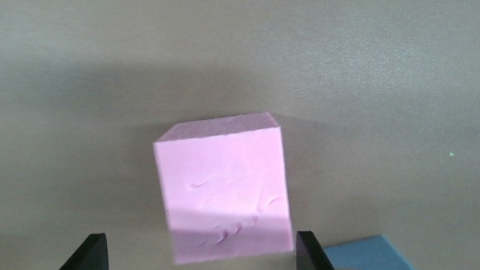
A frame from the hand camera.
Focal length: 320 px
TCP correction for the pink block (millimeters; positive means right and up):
[11, 29]
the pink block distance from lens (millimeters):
154
